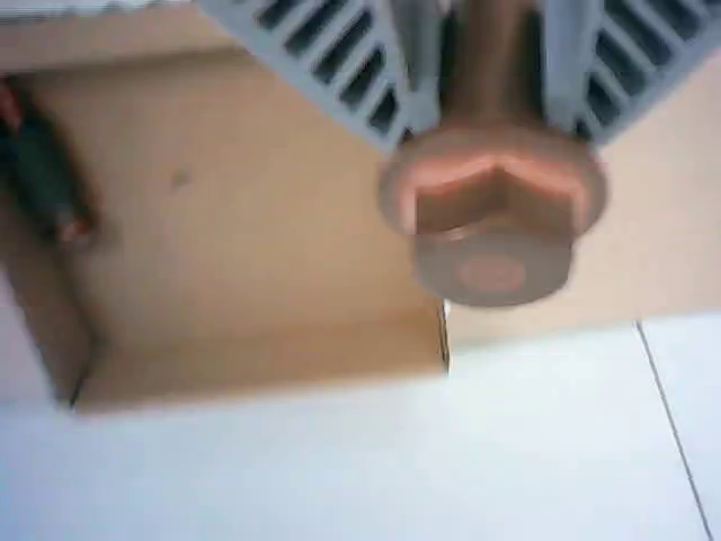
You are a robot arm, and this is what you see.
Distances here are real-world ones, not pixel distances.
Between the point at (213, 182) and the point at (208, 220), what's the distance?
approximately 1.1in

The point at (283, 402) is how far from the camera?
approximately 14.9in

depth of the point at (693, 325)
approximately 16.1in

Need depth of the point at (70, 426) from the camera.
approximately 14.5in

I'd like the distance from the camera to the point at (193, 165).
approximately 13.8in

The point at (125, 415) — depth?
approximately 14.6in

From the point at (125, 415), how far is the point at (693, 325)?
approximately 17.4in

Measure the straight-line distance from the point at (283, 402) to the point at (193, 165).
approximately 7.1in

